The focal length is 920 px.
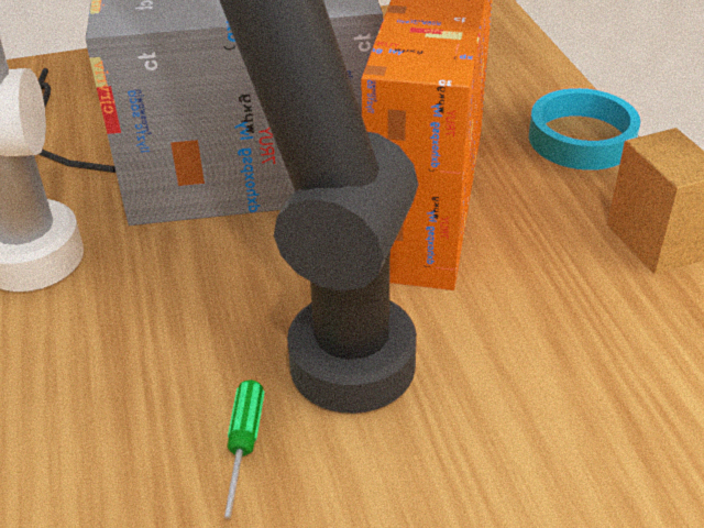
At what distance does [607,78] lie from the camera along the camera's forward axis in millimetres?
2492

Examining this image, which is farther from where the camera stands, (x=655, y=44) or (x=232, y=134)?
(x=655, y=44)

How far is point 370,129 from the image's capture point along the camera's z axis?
23.37 inches

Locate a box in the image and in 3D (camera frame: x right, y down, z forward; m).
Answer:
(430, 123), at (0.050, -0.088, 0.582)

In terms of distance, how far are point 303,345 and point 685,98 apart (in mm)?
2090

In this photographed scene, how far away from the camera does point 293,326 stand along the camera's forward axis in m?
0.601

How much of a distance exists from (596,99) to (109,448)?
0.519 m

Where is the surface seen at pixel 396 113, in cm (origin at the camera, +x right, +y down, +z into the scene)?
(2.8, -9.5, 58.2)

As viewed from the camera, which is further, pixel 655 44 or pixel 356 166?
pixel 655 44

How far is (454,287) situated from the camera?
26.43 inches

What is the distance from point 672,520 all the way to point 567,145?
13.64 inches

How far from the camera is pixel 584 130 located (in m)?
0.825

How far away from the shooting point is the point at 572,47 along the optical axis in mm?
2623

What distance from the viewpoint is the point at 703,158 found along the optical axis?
0.651m

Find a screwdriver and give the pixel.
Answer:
(243, 429)

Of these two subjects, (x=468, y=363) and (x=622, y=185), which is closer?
(x=468, y=363)

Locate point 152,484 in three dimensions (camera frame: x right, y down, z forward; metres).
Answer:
(-0.119, 0.131, 0.551)

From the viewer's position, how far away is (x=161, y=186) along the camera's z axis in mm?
715

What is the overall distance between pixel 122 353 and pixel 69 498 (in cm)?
11.7
